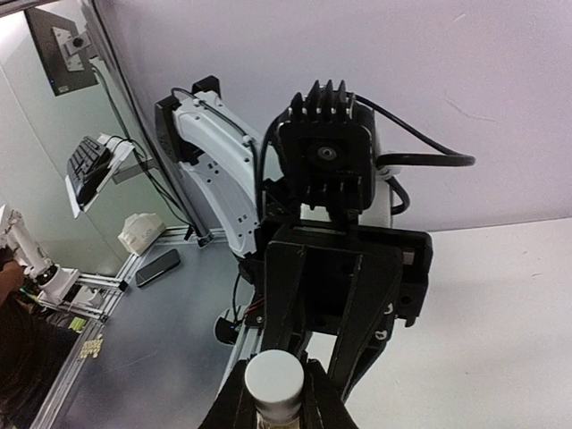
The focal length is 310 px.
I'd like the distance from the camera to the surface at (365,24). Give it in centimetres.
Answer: 44.0 cm.
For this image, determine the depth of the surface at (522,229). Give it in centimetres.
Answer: 55.5 cm.
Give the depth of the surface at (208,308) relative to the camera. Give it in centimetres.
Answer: 66.7 cm.
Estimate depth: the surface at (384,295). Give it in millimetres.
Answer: 128 mm.
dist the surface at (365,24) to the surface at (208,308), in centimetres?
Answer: 65.7 cm.
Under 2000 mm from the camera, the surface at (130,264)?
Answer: Yes.
